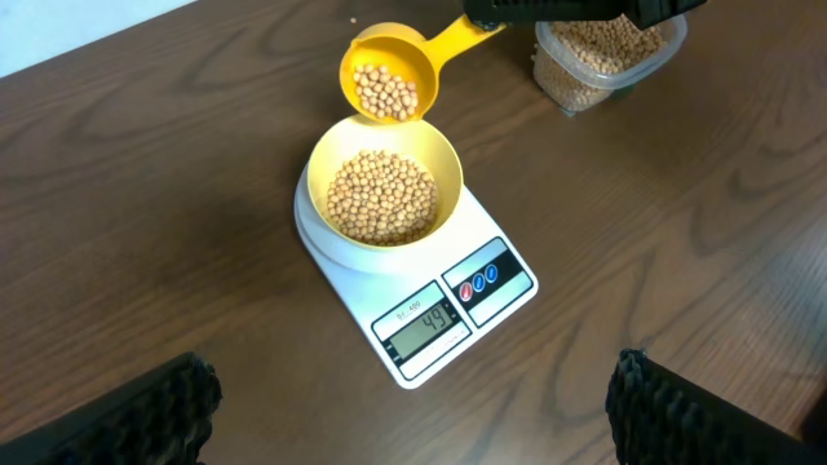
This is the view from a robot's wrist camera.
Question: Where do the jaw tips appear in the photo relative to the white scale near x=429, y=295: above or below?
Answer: below

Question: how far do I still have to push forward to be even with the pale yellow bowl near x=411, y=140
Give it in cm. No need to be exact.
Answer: 28 centimeters

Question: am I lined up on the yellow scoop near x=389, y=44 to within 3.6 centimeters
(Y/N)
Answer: N

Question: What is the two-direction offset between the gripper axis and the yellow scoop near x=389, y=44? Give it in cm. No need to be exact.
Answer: left by 2 centimeters, then up by 6 centimeters

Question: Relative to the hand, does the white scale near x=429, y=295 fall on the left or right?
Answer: right

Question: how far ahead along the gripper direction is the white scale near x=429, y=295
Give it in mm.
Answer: 224 millimeters

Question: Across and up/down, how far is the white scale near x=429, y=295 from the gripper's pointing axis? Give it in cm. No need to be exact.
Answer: right by 1 centimeter, then down by 13 centimeters

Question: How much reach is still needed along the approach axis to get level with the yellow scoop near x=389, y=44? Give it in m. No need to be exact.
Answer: 0.24 meters

